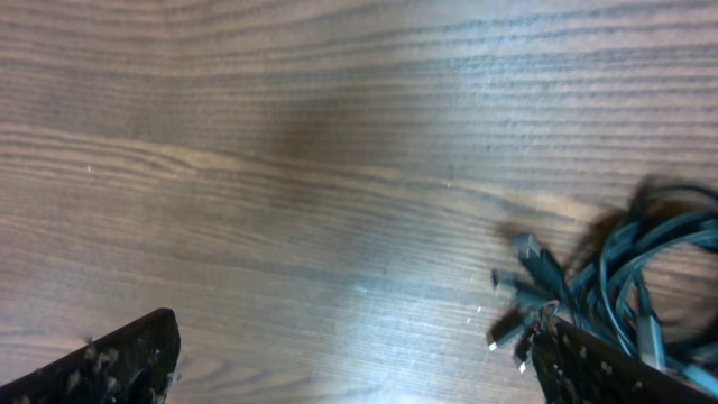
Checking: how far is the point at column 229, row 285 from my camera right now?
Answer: About 10.1 inches.
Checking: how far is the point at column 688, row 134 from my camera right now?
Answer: About 7.7 inches.
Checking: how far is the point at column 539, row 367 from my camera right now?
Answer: About 3.7 inches.
